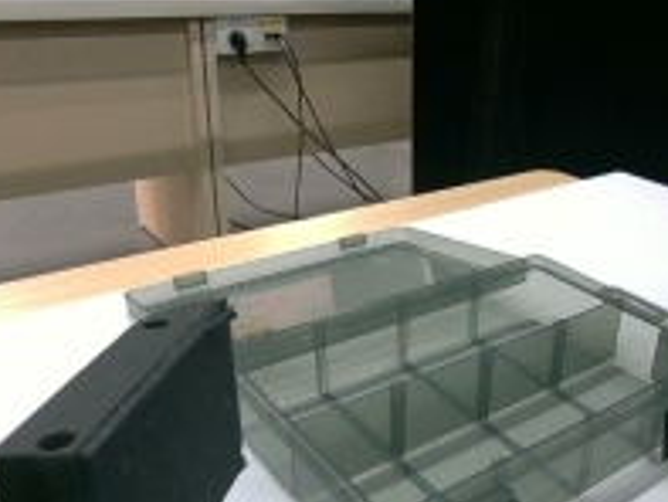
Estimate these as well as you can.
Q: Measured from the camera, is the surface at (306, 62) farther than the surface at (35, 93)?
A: yes
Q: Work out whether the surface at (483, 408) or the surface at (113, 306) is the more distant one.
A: the surface at (113, 306)
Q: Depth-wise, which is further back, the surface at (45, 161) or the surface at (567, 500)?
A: the surface at (45, 161)
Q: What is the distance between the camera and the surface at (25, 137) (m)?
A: 1.2 m
